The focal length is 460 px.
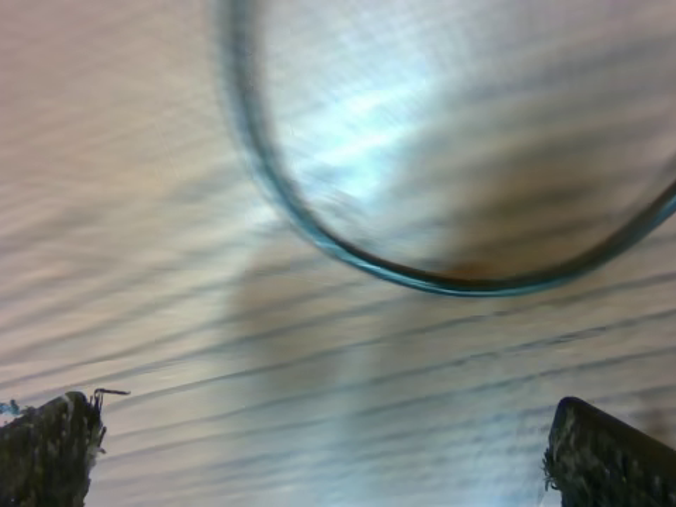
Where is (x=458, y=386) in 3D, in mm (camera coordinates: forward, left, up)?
(141, -37, -41)

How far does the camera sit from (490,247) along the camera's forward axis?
0.430ft

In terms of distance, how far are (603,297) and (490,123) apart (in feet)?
0.19

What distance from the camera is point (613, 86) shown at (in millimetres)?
117

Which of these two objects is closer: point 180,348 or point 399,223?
point 399,223

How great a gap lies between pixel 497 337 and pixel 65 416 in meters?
0.11

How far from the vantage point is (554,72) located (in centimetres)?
12.0

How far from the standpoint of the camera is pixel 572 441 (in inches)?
3.45

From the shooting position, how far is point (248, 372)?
0.507ft

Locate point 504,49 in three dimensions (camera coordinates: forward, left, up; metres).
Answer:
(0.121, -0.044, 0.054)

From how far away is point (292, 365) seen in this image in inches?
5.93

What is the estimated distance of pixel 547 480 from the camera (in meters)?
0.14

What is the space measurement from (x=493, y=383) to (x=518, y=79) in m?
0.09

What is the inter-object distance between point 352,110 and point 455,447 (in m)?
0.11

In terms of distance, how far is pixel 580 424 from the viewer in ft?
0.28

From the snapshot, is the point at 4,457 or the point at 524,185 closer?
the point at 4,457

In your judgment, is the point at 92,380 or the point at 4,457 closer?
the point at 4,457

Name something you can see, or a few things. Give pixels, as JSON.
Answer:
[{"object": "thin dark cable", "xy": [449, 282]}]
